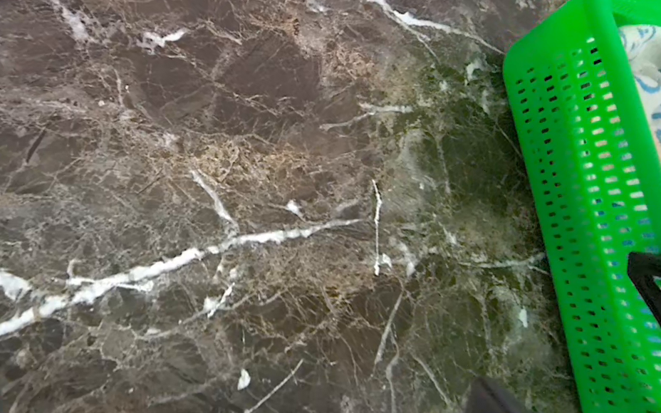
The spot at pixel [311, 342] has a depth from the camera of 27.9 cm.
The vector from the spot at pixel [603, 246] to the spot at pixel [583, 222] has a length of 1.7 cm.
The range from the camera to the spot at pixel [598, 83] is 34.0 cm.
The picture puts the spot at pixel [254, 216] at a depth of 26.9 cm.
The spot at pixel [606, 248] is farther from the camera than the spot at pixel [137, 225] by 11.9 cm.
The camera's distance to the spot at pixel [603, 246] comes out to 34.9 cm.
